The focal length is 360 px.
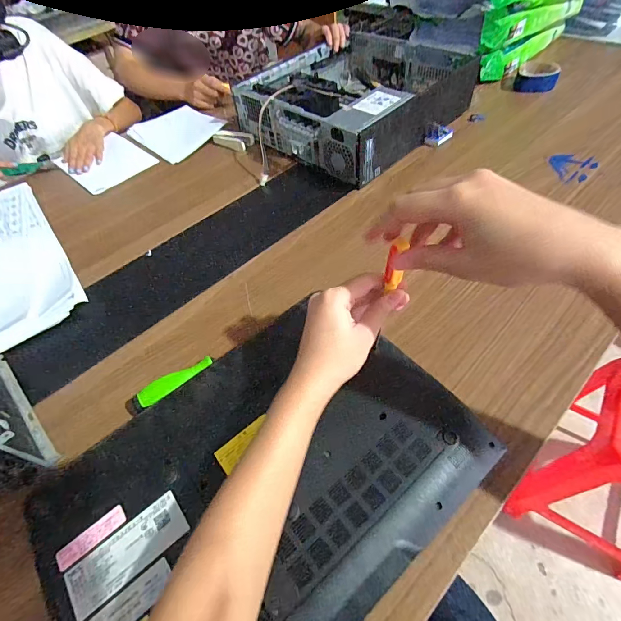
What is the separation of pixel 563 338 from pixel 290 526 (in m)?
0.364

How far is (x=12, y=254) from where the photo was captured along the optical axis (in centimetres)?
58.8

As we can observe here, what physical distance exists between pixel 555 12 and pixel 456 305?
0.909 m

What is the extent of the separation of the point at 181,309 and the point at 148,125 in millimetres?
602

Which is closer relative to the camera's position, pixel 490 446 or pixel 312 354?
pixel 312 354

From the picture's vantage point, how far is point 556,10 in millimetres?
853

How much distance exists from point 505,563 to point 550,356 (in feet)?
2.551

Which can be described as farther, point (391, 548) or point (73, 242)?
point (73, 242)

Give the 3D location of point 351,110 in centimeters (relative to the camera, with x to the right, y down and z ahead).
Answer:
(7.1, -34.9, 62.3)

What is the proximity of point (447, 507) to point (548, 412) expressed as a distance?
0.157 metres

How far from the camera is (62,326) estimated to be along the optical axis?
0.501 metres

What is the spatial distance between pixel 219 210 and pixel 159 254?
134 millimetres

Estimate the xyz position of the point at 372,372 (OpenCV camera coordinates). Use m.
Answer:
(0.065, 0.065, 0.370)

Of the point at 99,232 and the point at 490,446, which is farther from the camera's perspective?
the point at 99,232

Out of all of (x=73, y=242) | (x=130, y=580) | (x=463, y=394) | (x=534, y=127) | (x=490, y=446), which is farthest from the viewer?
(x=534, y=127)

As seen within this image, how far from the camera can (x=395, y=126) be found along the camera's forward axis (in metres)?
0.628

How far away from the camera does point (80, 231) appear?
62.4 centimetres

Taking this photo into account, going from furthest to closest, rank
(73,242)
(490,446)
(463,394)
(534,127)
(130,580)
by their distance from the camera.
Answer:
(534,127) > (73,242) > (463,394) > (490,446) > (130,580)

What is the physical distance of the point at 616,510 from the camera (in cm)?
95.1

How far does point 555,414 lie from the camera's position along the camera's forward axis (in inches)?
14.48

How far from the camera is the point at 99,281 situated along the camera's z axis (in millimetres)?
551

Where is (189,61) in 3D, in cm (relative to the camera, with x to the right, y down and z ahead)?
(-36.2, -74.6, 107.1)

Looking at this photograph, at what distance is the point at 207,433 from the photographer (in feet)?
1.160
